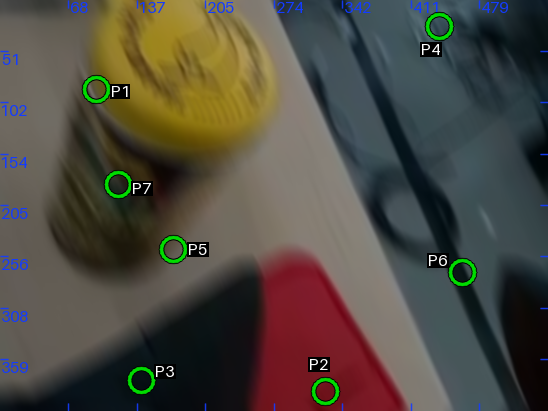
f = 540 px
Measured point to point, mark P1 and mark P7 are 0.03 m apart.
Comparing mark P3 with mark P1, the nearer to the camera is mark P3.
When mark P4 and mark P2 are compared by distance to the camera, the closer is mark P2.
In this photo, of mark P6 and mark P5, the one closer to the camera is mark P5.
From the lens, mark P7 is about 0.15 m away.
